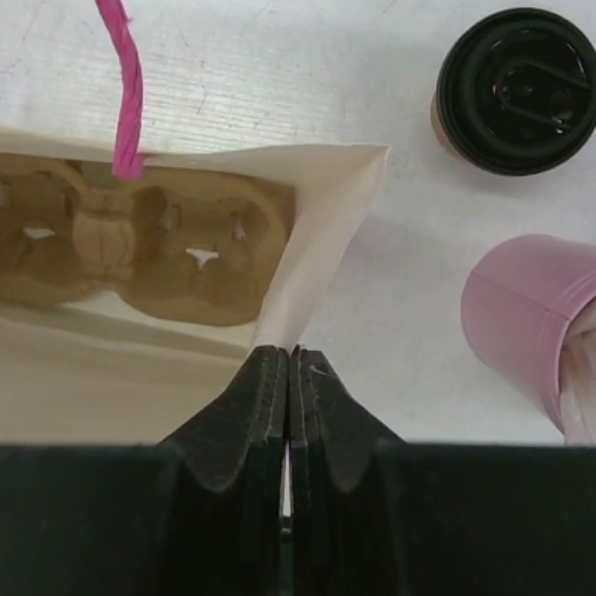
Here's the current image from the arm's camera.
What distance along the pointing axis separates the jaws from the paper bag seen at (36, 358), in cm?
The paper bag seen at (36, 358): 10 centimeters.
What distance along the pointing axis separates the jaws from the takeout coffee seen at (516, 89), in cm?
The takeout coffee seen at (516, 89): 18 centimeters.
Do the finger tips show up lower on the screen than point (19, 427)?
No.
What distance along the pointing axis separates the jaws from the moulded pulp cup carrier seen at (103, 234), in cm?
The moulded pulp cup carrier seen at (103, 234): 16 centimeters.
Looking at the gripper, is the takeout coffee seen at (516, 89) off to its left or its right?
Easy: right.
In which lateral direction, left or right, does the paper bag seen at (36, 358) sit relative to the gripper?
My answer: left.
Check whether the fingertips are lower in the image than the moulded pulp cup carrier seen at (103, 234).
Yes.
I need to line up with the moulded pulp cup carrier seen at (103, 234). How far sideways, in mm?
109 millimeters left to line up with the moulded pulp cup carrier seen at (103, 234).
